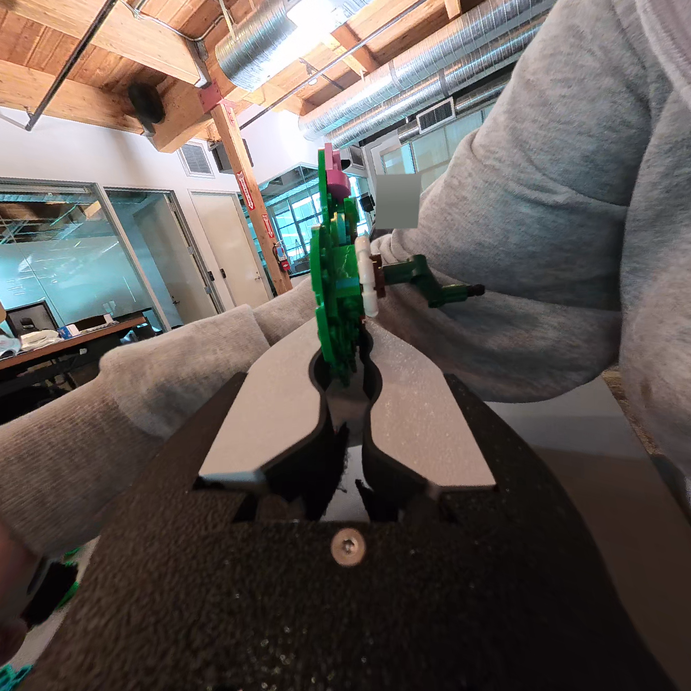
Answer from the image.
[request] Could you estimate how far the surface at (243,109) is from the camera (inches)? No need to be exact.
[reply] 175 in.
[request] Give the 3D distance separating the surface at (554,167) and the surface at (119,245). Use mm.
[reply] 4685 mm.
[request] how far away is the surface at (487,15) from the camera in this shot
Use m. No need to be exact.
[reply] 3.33 m.
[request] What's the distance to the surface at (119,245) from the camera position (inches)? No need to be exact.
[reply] 142 in.
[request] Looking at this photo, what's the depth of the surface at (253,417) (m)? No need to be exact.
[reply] 0.08 m.
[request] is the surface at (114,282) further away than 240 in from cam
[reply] No.
